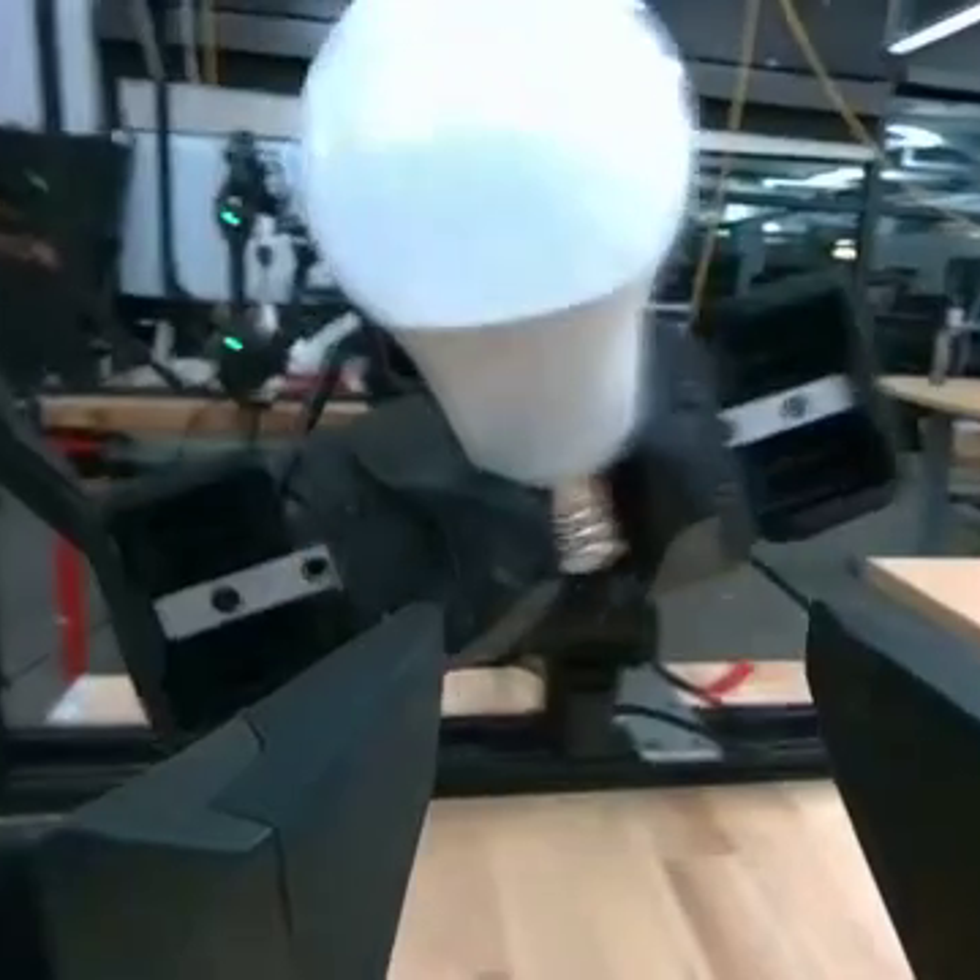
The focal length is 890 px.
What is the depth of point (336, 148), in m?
0.122
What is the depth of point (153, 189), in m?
2.889
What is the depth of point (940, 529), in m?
3.727
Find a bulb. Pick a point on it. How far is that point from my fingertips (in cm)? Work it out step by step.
Where the fingertips would meet: at (650, 634), depth ≈ 10.9 cm
Bulb: at (499, 161), depth ≈ 11.8 cm
Forward = object depth - fingertip depth = 11.8 - 10.9 = 0.9 cm
Right of the fingertips ≈ -1.9 cm
Down from the fingertips ≈ -6.1 cm
Straight-line distance = sqrt(forward^2 + right^2 + down^2) = sqrt(0.9^2 + (-1.9)^2 + (-6.1)^2) = 6.5 cm
